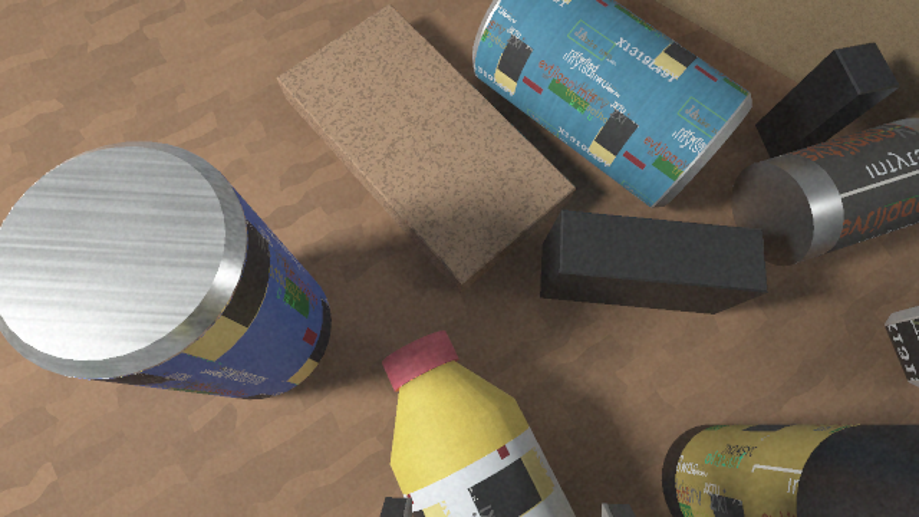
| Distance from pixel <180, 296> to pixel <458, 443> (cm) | 10.4 centimetres |
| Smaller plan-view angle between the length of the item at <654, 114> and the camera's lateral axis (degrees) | 41° |
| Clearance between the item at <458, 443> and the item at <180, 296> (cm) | 3.0 centimetres |
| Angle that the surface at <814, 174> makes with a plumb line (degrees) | 75° |
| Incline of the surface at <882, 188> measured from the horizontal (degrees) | 20° |
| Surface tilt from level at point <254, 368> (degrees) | 90° |
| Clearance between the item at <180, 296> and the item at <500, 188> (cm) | 5.0 centimetres |
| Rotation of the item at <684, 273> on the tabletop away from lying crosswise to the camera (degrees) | 5° |
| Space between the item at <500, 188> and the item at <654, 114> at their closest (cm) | 0.5 centimetres |
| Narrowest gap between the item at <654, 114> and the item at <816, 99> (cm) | 3.3 centimetres |
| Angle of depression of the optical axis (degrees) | 72° |
